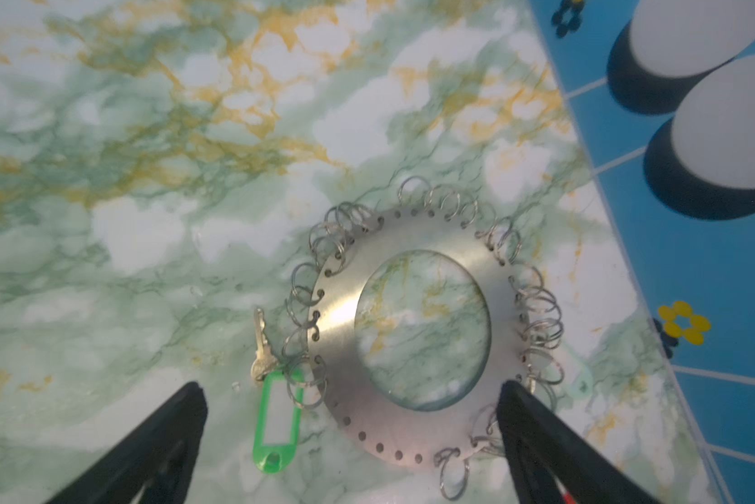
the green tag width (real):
0.022 m
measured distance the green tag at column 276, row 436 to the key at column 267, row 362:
0.036 m
